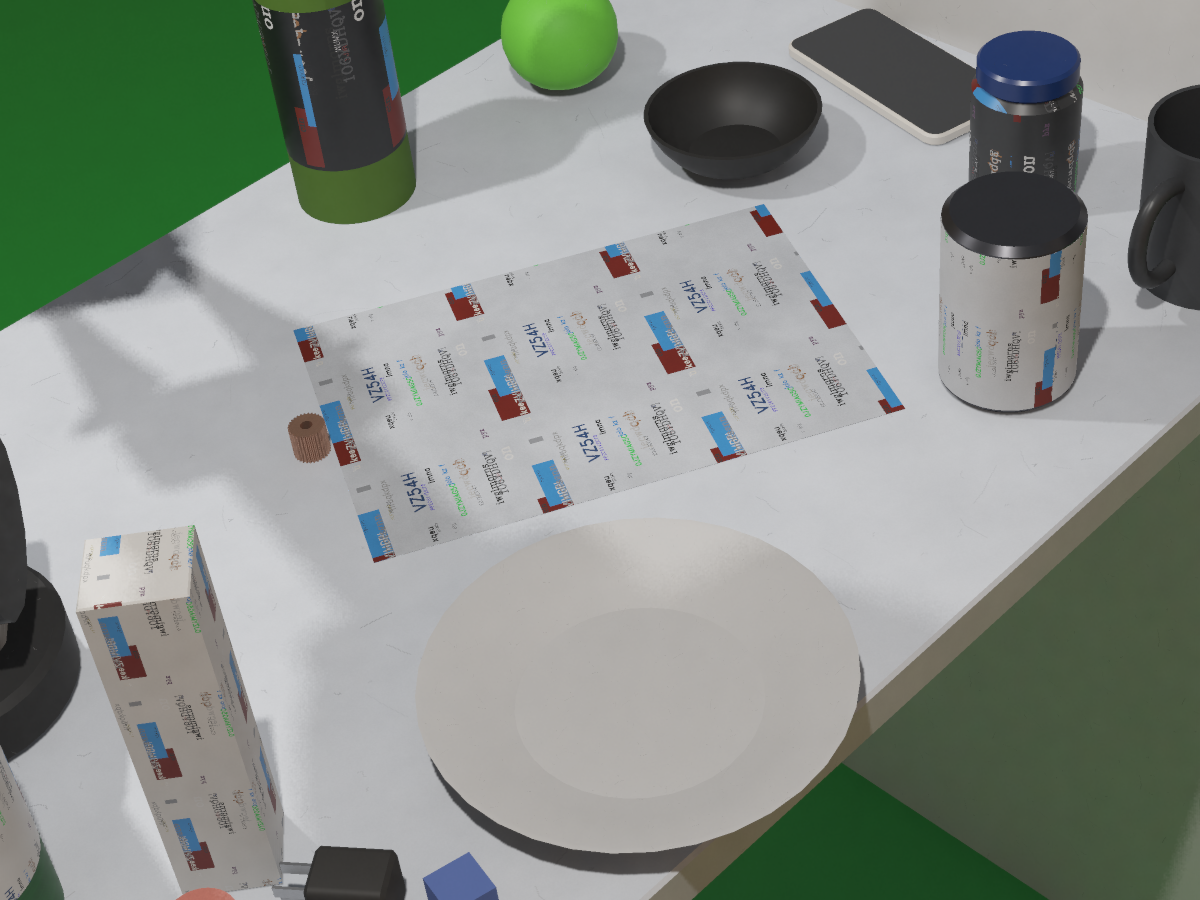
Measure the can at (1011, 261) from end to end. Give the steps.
True size ~ 12.7 cm
Edges: (1004, 412), (1016, 171)
Size in the image = sqrt((1016 - 1004)**2 + (412 - 171)**2) = 241 px
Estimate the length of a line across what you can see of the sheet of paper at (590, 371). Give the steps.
True size ~ 29.6 cm
Edges: (334, 446), (831, 302)
Size in the image = sqrt((831 - 334)**2 + (446 - 302)**2) = 517 px
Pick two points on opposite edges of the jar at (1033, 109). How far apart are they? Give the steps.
True size ~ 6.3 cm
Edges: (971, 105), (1081, 113)
Size in the image = sqrt((1081 - 971)**2 + (113 - 105)**2) = 110 px
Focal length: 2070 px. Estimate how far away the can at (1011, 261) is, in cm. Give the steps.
Depth = focal length * true size / size in the image = 2070 * 12.7 / 241 = 109.1 cm
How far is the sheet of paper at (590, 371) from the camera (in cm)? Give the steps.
Depth = focal length * true size / size in the image = 2070 * 29.6 / 517 = 118.5 cm
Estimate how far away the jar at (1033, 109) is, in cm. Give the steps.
Depth = focal length * true size / size in the image = 2070 * 6.3 / 110 = 118.6 cm
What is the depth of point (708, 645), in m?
1.00
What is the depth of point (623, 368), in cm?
116.6
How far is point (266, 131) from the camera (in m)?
2.95
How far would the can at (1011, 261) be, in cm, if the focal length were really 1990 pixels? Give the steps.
Depth = focal length * true size / size in the image = 1990 * 12.7 / 241 = 104.9 cm
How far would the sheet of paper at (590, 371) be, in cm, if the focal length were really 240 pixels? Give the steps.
Depth = focal length * true size / size in the image = 240 * 29.6 / 517 = 13.7 cm
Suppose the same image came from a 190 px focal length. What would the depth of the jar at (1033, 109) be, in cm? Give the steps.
Depth = focal length * true size / size in the image = 190 * 6.3 / 110 = 10.9 cm
